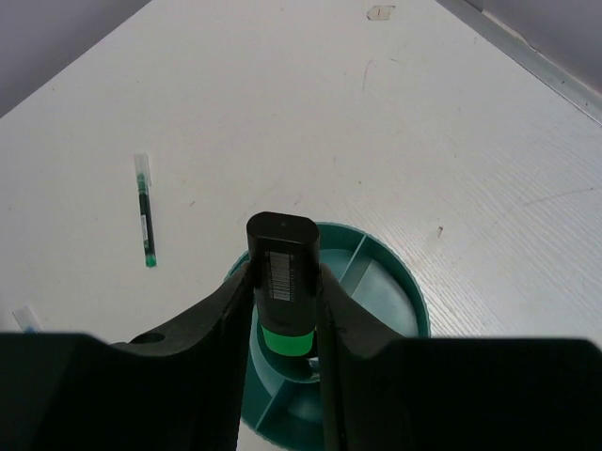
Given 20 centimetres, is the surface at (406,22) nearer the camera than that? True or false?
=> False
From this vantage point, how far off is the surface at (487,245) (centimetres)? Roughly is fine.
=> 32
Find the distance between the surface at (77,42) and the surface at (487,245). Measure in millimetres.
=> 621
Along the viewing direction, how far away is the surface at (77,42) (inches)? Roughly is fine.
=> 21
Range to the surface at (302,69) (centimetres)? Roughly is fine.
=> 42
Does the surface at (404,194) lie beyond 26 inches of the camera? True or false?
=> False
